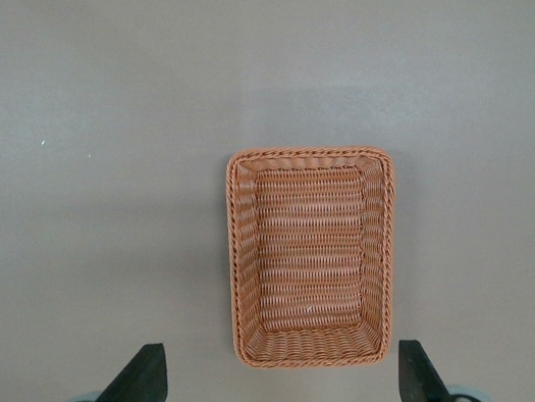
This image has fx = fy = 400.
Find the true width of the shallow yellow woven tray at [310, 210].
9.5 inches wide.
